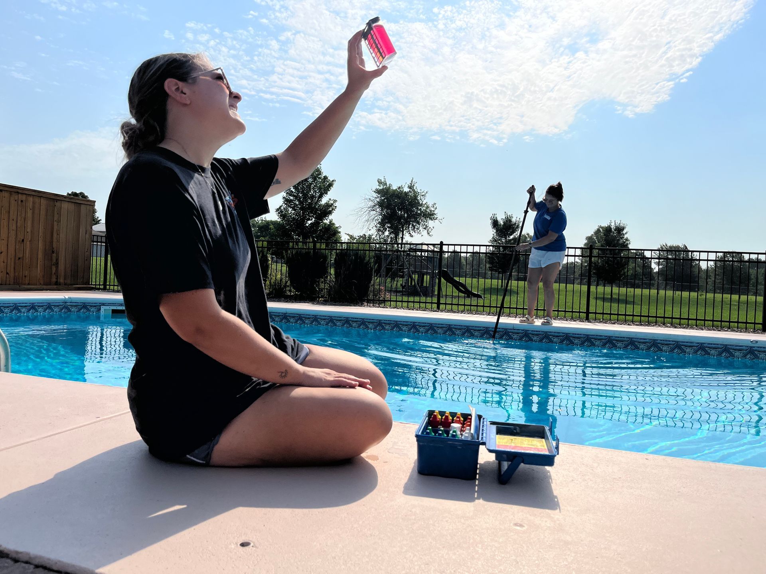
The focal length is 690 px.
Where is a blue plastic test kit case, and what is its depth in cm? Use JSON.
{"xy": [467, 449], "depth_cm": 152.6}
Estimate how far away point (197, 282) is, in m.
1.32
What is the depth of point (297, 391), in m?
1.50
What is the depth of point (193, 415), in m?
1.49
